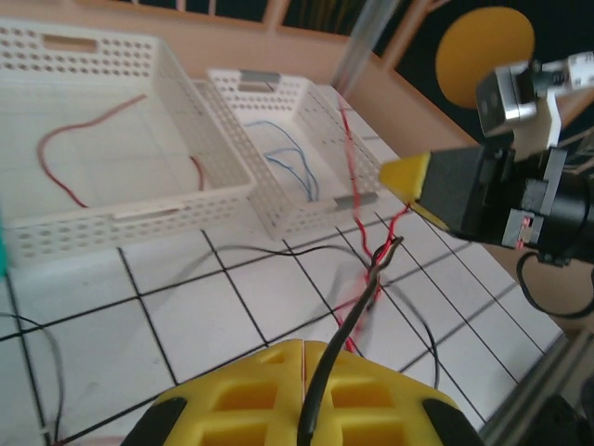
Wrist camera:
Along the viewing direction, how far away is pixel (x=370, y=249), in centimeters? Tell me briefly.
The range from the camera to pixel (x=370, y=249) is 55.9 cm.

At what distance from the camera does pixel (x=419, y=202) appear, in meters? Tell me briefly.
The distance between the lens and pixel (x=419, y=202) is 0.248 m.

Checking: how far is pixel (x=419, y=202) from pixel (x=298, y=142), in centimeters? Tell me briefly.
The vector from pixel (x=419, y=202) to pixel (x=298, y=142) has a length of 44.9 cm.

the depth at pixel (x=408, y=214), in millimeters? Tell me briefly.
In this image, the depth of pixel (x=408, y=214) is roughly 662 mm.

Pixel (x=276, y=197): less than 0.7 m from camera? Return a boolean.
true

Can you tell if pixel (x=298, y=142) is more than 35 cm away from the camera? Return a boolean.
true

